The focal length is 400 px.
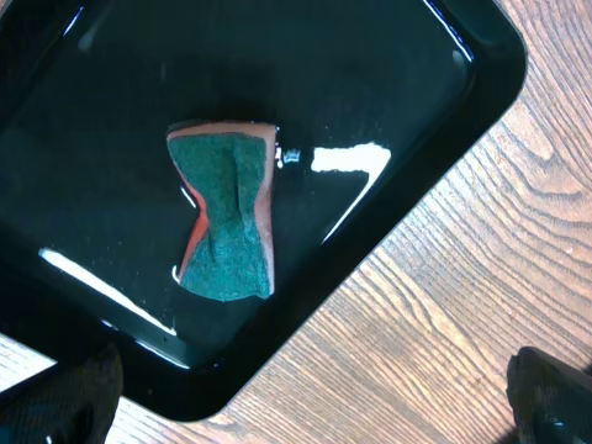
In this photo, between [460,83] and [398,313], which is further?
[398,313]

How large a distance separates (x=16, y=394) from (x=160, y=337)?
195mm

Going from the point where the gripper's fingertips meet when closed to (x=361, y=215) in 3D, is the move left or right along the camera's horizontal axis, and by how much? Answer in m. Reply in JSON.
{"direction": "right", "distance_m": 0.035}

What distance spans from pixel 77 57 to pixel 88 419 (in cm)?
17.8

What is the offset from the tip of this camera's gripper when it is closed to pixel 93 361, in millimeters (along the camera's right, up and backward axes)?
(-46, 5, 9)

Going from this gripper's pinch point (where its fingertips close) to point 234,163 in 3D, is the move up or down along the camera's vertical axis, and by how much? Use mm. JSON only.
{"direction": "up", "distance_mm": 62}

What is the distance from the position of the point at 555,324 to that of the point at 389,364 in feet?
0.43

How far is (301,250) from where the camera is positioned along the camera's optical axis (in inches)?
9.60

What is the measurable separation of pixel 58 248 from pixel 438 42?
0.24 metres

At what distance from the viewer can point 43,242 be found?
0.23 m

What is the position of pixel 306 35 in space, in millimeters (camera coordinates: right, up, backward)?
(6, 96, -205)

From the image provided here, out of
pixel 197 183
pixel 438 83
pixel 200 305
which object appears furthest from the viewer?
pixel 200 305

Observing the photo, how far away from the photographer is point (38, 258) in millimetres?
230

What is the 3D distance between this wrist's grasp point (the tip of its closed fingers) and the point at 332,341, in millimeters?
184

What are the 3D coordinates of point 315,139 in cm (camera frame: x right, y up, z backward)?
(1.1, 4.6, -22.3)

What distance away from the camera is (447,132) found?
8.59 inches

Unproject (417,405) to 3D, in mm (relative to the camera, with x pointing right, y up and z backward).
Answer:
(93, -140, -300)

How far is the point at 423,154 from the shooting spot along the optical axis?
22.2 centimetres

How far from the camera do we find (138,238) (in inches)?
9.13

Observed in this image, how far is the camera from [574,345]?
298mm

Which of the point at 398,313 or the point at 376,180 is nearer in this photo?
the point at 376,180

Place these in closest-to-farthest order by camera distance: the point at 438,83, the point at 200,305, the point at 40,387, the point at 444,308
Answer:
the point at 40,387
the point at 438,83
the point at 200,305
the point at 444,308

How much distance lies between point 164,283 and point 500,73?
0.713ft

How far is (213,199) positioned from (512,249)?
200 mm

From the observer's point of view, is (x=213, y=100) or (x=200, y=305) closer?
(x=213, y=100)

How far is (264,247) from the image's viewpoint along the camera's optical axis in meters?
0.21

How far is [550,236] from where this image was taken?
10.38 inches
